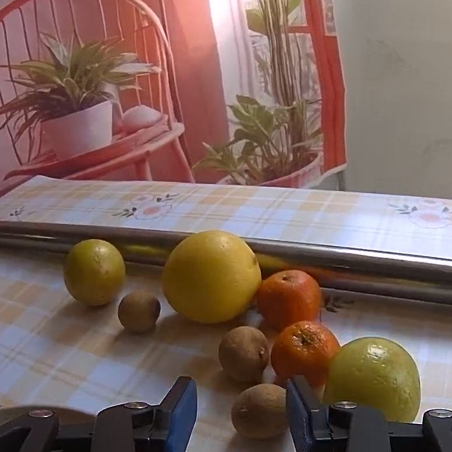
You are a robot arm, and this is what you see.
Any idea how wide the yellow fruit at (x=210, y=277) is, in cm? No need to be exact.
=> 6 cm
nearer the camera? the brown kiwi-like fruit at (x=259, y=411) or the yellow fruit at (x=210, y=277)
=> the brown kiwi-like fruit
How far apart, point to point, are the yellow fruit at (x=210, y=277) and the brown kiwi-like fruit at (x=259, y=411), in cm? No need to be exact.
=> 9 cm
